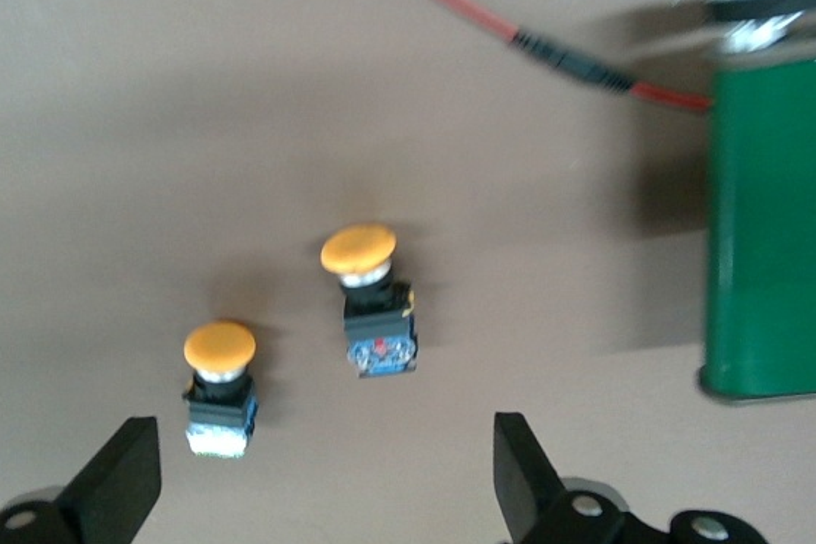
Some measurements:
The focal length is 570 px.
gripper pushed 0.2 m where it points... still short of the yellow button at column 359, row 249? Return a boolean. -> false
